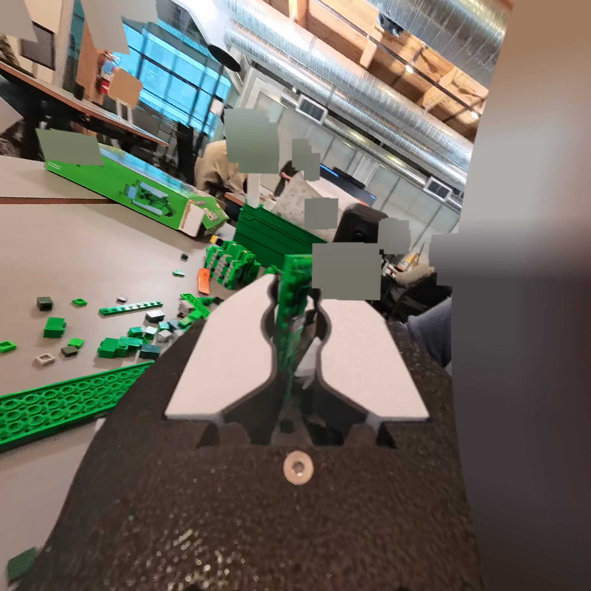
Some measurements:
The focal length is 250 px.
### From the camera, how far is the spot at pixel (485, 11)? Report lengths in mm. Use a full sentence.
The z-distance from the camera to the spot at pixel (485, 11) is 1880 millimetres.

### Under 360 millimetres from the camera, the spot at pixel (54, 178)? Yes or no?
no

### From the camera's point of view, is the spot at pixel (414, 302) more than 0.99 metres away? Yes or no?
yes

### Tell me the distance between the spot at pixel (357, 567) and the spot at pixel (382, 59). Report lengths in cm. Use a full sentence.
Measured point to point, the spot at pixel (357, 567) and the spot at pixel (382, 59) are 576.7 centimetres apart.

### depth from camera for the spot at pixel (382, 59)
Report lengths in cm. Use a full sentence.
From the lens, the spot at pixel (382, 59) is about 405.0 centimetres away.

